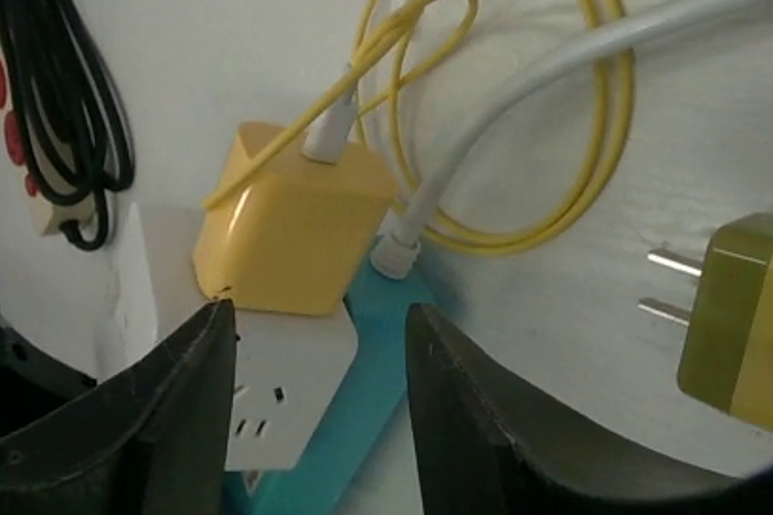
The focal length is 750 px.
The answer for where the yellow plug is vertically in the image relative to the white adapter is up.
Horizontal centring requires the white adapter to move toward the right.
